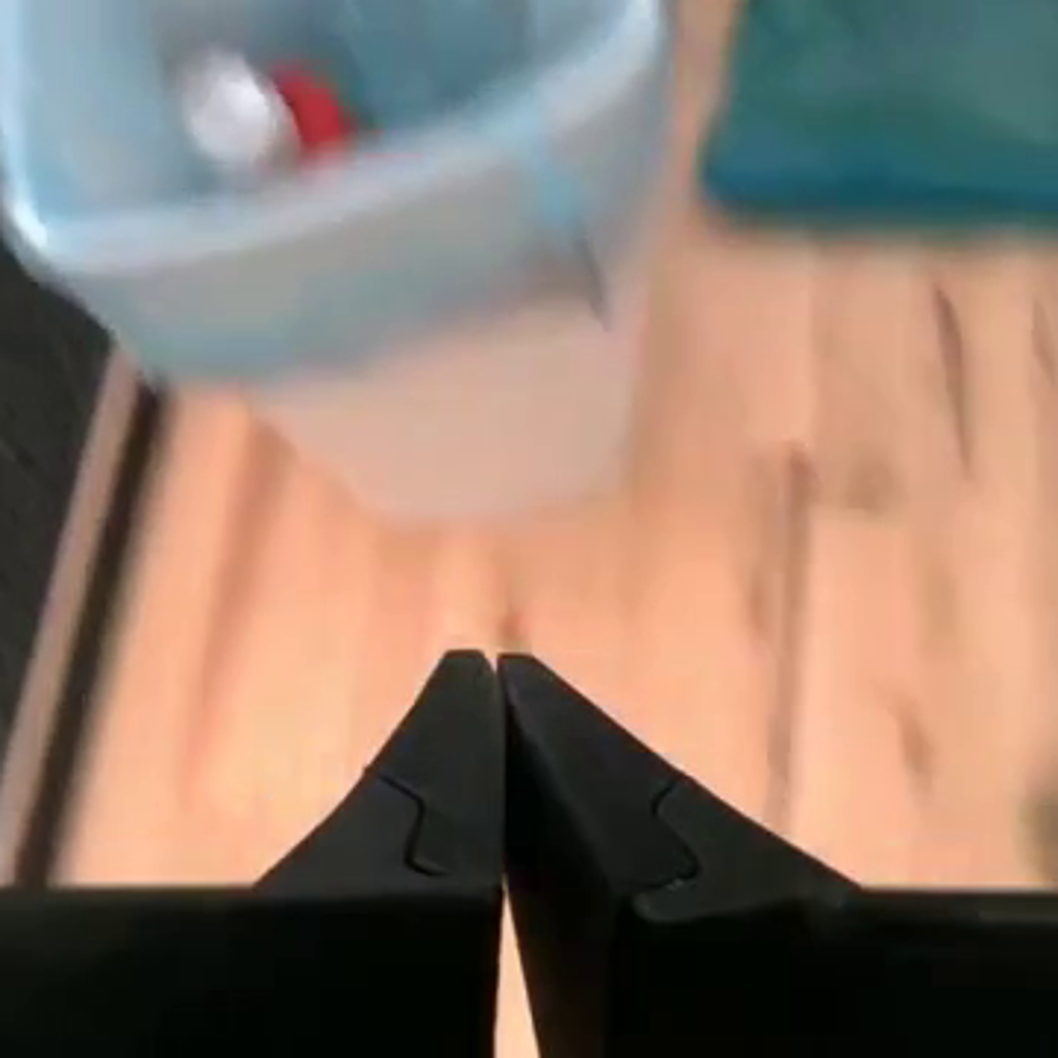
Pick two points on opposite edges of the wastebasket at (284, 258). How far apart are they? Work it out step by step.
Real span ≈ 16.6 cm
Opposite edges: (24, 258), (636, 258)
Apparent span = 636 − 24 = 612 px
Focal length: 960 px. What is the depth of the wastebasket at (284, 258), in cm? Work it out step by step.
Depth = focal length × real span ÷ apparent span = 960 × 16.6 ÷ 612 = 26.0 cm
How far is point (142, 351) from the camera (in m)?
0.273
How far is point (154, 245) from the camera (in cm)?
24.1
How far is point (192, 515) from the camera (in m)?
0.547
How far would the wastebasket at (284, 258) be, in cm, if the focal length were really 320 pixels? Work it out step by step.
Depth = focal length × real span ÷ apparent span = 320 × 16.6 ÷ 612 = 8.7 cm
